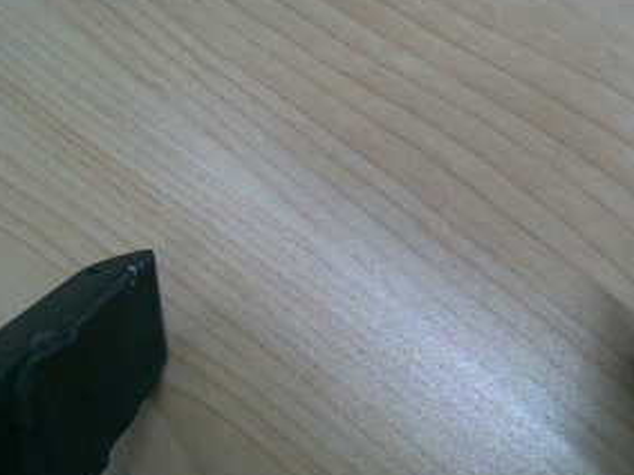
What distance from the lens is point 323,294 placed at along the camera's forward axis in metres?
0.103

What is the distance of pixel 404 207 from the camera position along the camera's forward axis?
11.0cm

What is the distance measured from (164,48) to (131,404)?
3.99 inches

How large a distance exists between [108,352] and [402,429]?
5.3 cm

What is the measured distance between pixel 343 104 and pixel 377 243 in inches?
1.60

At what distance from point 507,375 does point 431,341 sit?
0.016 meters

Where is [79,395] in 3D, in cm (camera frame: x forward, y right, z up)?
(6.4, -3.0, -2.0)

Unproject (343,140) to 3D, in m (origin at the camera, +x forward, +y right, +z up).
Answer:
(0.120, 0.007, 0.024)

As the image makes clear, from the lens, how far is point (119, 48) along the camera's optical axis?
0.141m

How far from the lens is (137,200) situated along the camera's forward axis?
11.7cm

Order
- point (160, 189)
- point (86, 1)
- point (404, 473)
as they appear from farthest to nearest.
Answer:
point (86, 1), point (160, 189), point (404, 473)

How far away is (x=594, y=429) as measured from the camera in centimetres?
8.6

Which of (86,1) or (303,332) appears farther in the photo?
(86,1)

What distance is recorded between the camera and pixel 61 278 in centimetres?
10.9

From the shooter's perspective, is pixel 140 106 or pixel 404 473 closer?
pixel 404 473

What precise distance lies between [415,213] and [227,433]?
6.0 centimetres

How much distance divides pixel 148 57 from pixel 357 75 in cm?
5.8

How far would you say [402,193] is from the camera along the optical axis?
0.112 m

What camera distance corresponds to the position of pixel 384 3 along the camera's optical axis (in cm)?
14.1

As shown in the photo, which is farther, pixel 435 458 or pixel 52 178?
pixel 52 178

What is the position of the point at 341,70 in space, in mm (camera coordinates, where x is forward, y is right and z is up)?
(131, 7, 45)

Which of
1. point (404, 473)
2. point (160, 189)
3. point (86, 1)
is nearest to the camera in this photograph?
point (404, 473)

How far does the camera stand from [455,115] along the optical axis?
0.121 metres
